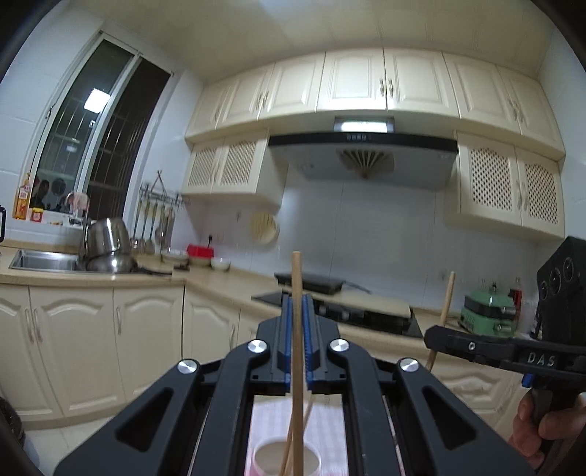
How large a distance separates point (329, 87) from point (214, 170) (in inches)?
37.34

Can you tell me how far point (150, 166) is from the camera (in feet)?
4.330

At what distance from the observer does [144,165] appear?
50.16 inches

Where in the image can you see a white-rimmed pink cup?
[269, 457]

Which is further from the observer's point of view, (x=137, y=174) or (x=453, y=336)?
(x=137, y=174)

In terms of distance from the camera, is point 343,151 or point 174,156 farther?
point 174,156

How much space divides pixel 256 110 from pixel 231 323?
1.230 m

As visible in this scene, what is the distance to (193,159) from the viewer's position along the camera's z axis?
1601 mm

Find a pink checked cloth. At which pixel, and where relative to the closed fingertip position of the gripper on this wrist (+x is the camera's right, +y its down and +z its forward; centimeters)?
[329,431], offset (6.8, 33.1, 19.6)

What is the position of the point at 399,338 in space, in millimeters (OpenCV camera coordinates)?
(377, 338, 703)

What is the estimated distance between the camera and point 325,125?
44.81 inches

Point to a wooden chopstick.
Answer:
(297, 329)

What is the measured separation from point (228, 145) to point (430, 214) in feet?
4.592

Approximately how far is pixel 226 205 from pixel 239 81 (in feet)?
3.343

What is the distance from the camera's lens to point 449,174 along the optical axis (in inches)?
35.09

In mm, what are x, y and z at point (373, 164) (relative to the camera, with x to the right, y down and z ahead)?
(406, -421, 1070)

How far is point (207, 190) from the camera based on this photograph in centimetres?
147.8

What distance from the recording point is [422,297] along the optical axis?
113.7cm

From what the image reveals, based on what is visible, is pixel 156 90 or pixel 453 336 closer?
pixel 453 336

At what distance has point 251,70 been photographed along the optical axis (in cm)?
128.4
